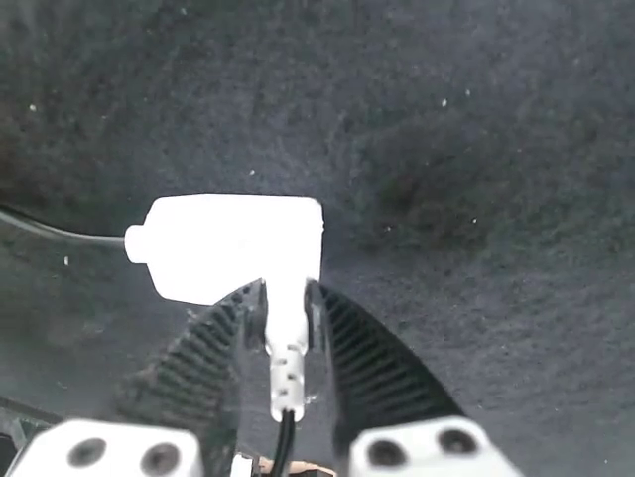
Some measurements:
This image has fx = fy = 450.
(1) Roughly how far is the white socket block at column 233, row 243 from the white two-prong plug at column 286, row 343 in the actual scene?
Solution: approx. 30 millimeters
(2) Compute the depth of the white two-prong plug at column 286, row 343 in camera coordinates.
Solution: approx. 116 millimeters
(3) From the camera's point of view, how much farther is the thin dark lead at column 60, row 234 than the spot at pixel column 506, row 105?
Solution: approx. 41 millimeters
(4) Is the spot at pixel column 339, row 364 nearer to the camera than the white socket block at column 233, row 243, or the other way round?
Solution: the spot at pixel column 339, row 364
(5) At what distance from the camera does the spot at pixel column 295, row 85 appear?
Solution: approx. 102 millimeters
(6) Which is closer to where the photo was taken from, the spot at pixel column 483, row 71 or the spot at pixel column 426, row 245?
Solution: the spot at pixel column 483, row 71
(7) the depth at the spot at pixel column 297, row 244?
Solution: approx. 124 millimeters
